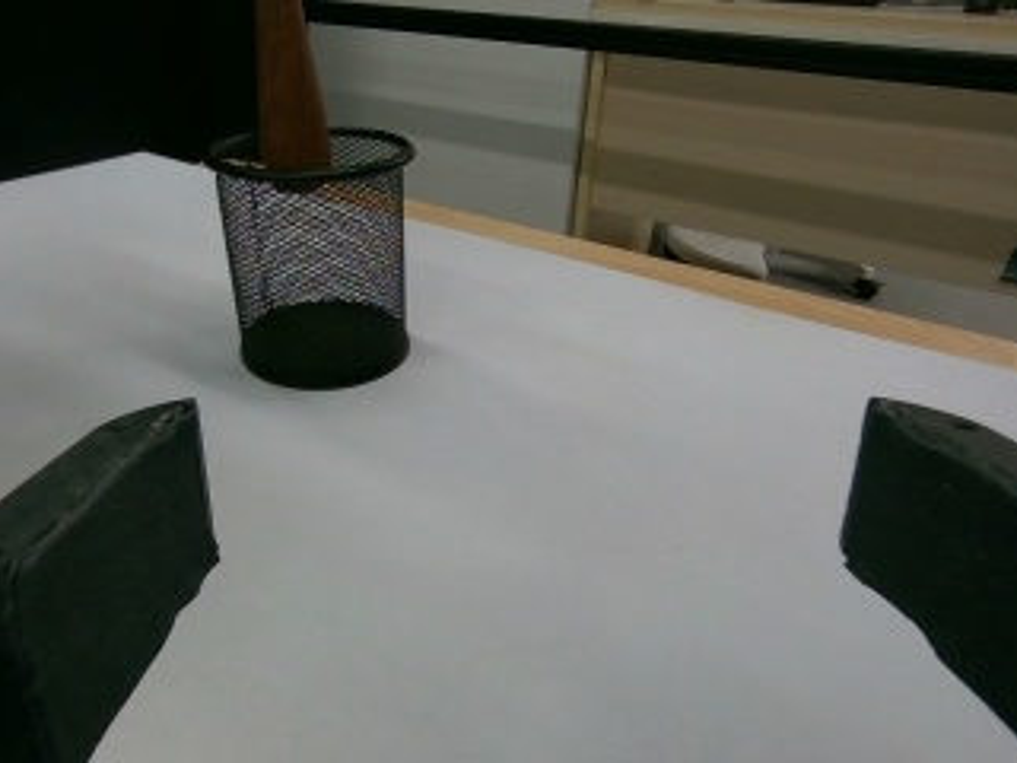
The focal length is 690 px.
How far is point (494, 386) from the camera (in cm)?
32.6
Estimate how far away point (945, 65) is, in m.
0.853
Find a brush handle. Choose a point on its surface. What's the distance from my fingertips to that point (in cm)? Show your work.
Where the fingertips would meet: pixel (519, 433), depth ≈ 11.2 cm
Brush handle: pixel (290, 84), depth ≈ 28.2 cm
Forward = object depth - fingertip depth = 28.2 - 11.2 = 17.0 cm
Right of the fingertips ≈ -8.0 cm
Down from the fingertips ≈ -13.1 cm
Distance = √(forward² + right² + down²) = √(17.0² + (-8.0)² + (-13.1)²) = 22.9 cm
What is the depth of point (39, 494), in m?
0.067
